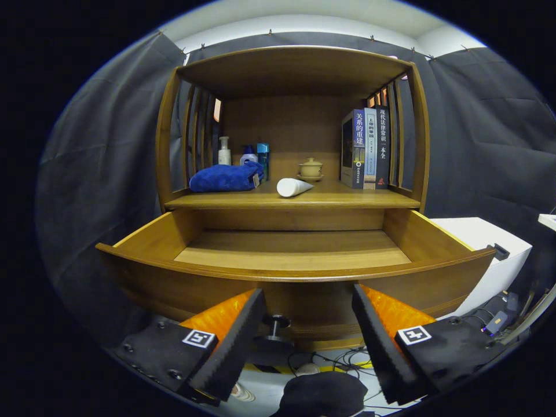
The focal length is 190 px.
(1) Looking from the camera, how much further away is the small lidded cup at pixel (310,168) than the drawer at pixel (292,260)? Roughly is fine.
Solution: 22 cm.
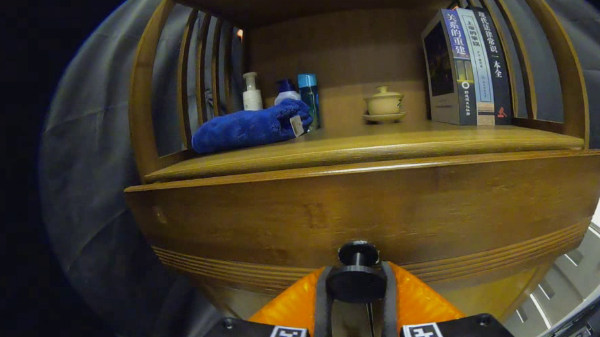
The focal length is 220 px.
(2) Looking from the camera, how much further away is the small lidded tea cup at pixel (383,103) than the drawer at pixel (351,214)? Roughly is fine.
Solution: 25 cm.
